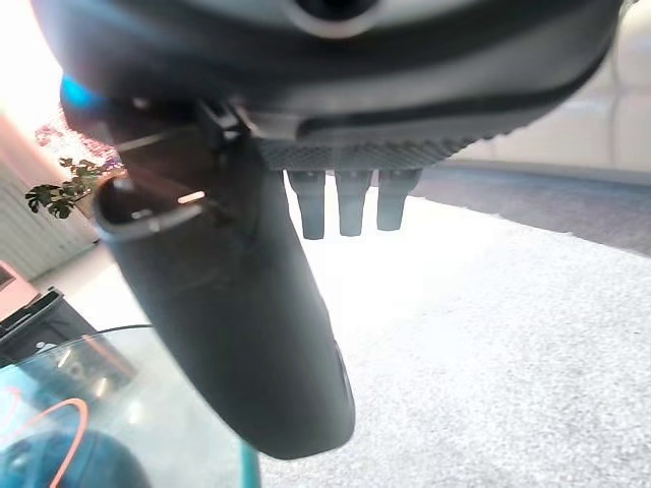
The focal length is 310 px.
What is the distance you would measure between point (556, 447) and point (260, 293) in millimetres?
425

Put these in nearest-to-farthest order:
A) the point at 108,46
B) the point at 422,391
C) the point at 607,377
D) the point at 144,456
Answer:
1. the point at 108,46
2. the point at 144,456
3. the point at 607,377
4. the point at 422,391

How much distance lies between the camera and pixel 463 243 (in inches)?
27.08

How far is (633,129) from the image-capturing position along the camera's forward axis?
0.47 m

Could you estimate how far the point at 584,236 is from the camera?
547 mm

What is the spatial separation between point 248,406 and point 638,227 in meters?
0.70

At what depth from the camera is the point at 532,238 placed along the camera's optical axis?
0.60m

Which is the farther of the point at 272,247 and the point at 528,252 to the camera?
the point at 528,252

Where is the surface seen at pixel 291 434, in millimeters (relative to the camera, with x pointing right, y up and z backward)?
(-9, -45, -77)

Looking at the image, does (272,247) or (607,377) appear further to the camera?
(607,377)

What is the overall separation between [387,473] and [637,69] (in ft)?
2.17

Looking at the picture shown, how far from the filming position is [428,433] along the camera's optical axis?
40.6cm

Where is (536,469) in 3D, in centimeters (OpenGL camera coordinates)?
(22.4, -22.8, -32.2)

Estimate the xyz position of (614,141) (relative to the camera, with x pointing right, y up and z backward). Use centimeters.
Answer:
(48.3, 19.2, -50.2)

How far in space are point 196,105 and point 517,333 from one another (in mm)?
531

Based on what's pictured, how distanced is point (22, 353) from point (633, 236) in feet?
3.94

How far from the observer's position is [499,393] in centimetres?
40.2

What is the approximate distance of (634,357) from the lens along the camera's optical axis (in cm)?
35.9

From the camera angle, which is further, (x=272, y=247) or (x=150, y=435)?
(x=150, y=435)

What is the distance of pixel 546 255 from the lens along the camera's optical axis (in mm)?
552

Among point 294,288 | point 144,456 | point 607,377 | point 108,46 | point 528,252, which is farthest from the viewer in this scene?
point 528,252

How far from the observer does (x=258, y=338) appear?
0.213ft

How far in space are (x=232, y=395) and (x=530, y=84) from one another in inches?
3.31
